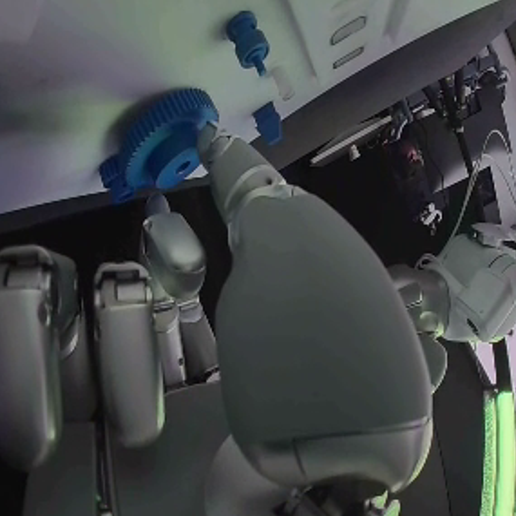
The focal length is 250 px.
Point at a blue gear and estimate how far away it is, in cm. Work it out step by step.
Pixel: (158, 149)
Endpoints: (113, 196), (209, 100)
Apparent size = sqrt((209 - 113)^2 + (196 - 100)^2) = 136 px
True size ≈ 7.6 cm
Depth = focal length * true size / apparent size = 250 * 7.6 / 136 = 14.0 cm
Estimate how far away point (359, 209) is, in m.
2.134
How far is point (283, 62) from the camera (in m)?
0.137
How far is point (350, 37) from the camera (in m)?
0.123
